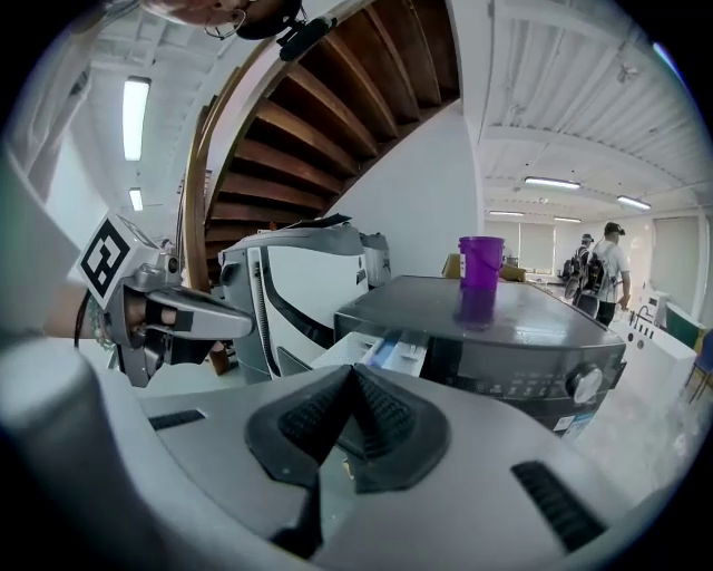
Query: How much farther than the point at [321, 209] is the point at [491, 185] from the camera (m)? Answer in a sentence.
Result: It's 1.07 m deeper.
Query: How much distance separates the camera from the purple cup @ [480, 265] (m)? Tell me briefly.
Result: About 0.49 m.
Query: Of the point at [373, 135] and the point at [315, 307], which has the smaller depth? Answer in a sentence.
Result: I'd say the point at [315, 307].
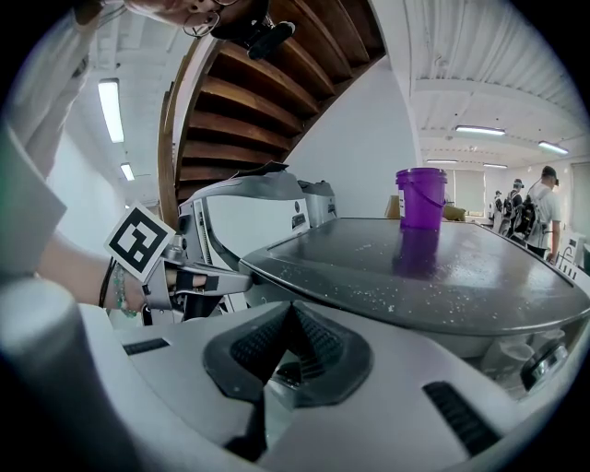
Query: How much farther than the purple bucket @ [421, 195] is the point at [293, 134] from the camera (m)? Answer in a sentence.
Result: It's 1.19 m deeper.
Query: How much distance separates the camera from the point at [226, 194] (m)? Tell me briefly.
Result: About 0.47 m.
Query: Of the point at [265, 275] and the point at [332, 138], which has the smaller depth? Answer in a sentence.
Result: I'd say the point at [265, 275].
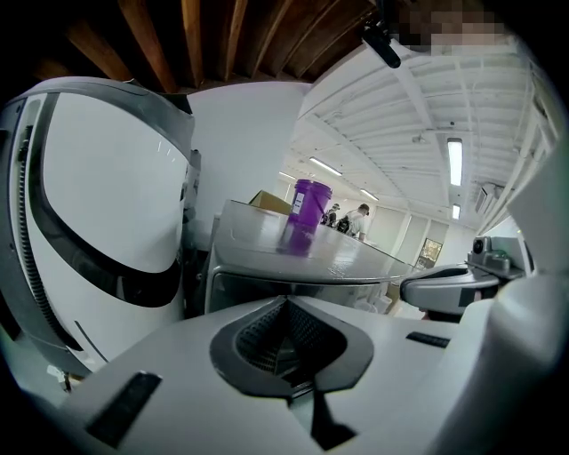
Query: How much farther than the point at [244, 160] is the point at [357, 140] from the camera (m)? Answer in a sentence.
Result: It's 0.95 m deeper.
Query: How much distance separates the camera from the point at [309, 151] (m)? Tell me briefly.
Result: About 3.68 m.
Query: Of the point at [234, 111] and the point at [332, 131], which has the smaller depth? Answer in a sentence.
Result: I'd say the point at [234, 111].
